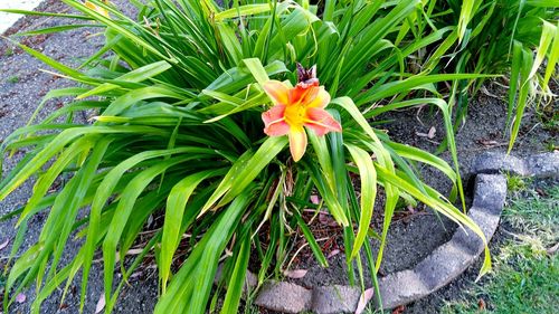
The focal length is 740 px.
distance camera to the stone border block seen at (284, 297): 1.65 m
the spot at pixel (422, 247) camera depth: 1.74 m
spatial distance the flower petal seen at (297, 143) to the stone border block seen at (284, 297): 0.50 m
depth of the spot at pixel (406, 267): 1.70 m
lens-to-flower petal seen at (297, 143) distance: 1.28 m
